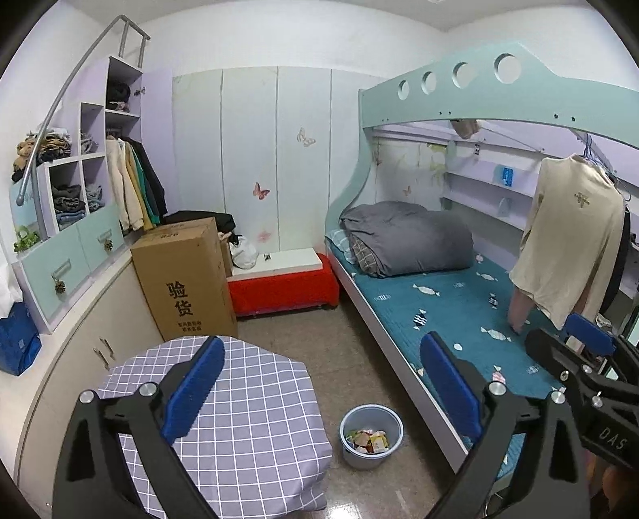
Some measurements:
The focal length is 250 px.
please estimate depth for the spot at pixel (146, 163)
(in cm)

The camera is 126.4 cm from the spot at pixel (146, 163).

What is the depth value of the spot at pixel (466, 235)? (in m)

About 1.495 m from the camera.

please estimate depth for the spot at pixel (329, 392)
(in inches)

Maybe 47.8 in.

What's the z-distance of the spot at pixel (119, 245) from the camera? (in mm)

Around 1029 mm.

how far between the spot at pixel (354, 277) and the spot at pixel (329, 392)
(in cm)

Just about 70.0 cm.

